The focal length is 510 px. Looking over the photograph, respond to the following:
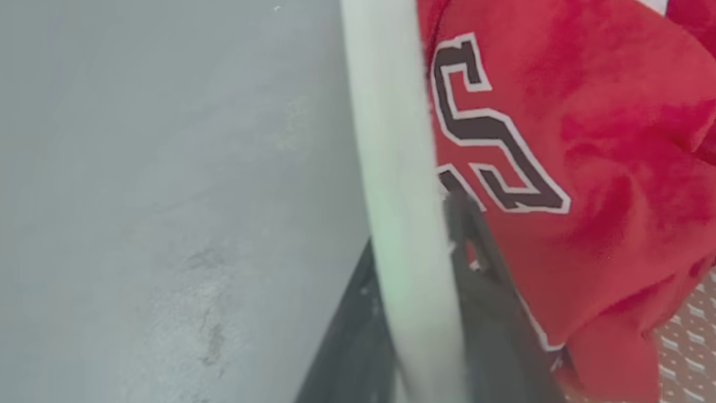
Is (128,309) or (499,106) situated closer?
(499,106)

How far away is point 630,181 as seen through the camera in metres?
0.150

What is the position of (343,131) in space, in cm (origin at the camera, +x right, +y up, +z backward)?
(-0.6, 3.2, -23.2)

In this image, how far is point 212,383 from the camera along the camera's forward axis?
0.814 feet

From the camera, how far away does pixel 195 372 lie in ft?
0.813

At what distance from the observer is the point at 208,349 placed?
24.6 cm

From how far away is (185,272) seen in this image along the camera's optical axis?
9.50 inches

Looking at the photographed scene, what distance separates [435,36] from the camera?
16.7cm

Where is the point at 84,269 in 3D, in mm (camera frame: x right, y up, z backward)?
(-118, -29, -245)

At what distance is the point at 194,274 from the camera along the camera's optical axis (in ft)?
0.791

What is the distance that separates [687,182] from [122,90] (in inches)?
9.10

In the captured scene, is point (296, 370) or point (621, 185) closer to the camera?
point (621, 185)

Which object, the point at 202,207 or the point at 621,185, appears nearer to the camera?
the point at 621,185

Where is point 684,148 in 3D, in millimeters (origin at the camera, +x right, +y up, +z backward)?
(113, 18, -161)

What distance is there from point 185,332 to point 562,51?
198 millimetres

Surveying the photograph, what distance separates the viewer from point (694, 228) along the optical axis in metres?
0.151

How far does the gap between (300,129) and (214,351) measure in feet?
0.351

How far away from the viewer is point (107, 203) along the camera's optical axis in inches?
9.47

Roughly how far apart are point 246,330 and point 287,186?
0.222 ft

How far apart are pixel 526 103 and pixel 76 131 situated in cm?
19.5

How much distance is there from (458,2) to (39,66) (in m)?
0.189
